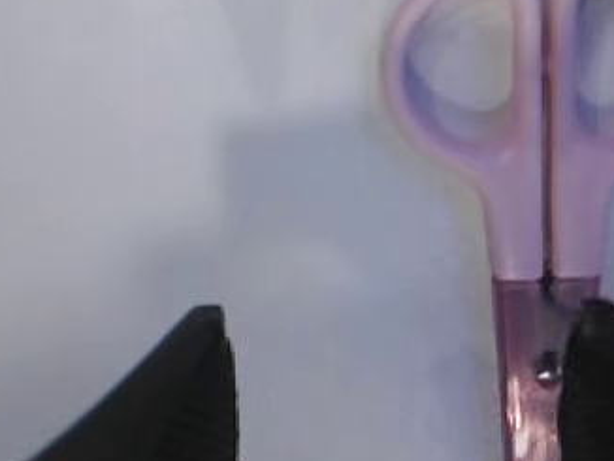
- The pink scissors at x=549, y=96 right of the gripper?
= yes
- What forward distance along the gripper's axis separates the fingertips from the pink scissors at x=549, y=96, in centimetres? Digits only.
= 4.2
